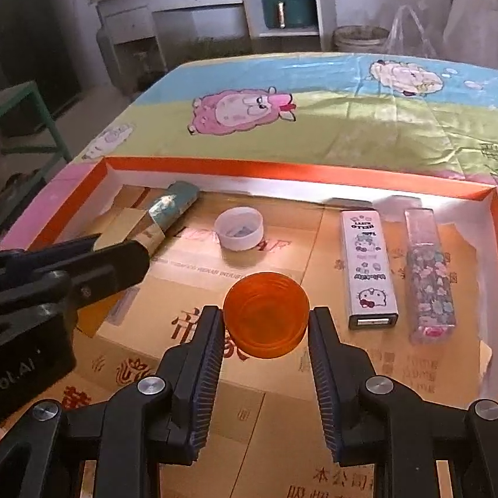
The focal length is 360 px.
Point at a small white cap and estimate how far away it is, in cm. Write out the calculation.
Location: (239, 228)
Endpoints: (215, 231), (264, 226)
Size in pixels = √((264 - 215)² + (231 - 226)²) = 49 px
Real size ≈ 3.1 cm
Distance from the camera = focal length × real size / size in pixels = 360 × 3.1 / 49 = 22.8 cm
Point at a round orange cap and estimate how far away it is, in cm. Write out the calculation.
Location: (267, 314)
Endpoints: (264, 272), (266, 359)
Size in pixels = √((266 - 264)² + (359 - 272)²) = 87 px
Real size ≈ 3.1 cm
Distance from the camera = focal length × real size / size in pixels = 360 × 3.1 / 87 = 12.8 cm
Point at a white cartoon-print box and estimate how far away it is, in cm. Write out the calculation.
Location: (367, 271)
Endpoints: (345, 271), (389, 267)
Size in pixels = √((389 - 345)² + (271 - 267)²) = 44 px
Real size ≈ 2.4 cm
Distance from the camera = focal length × real size / size in pixels = 360 × 2.4 / 44 = 19.6 cm
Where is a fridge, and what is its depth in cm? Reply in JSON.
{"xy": [8, 17], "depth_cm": 160.0}
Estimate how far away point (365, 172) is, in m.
0.218
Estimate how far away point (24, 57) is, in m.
1.838
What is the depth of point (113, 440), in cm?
5.7
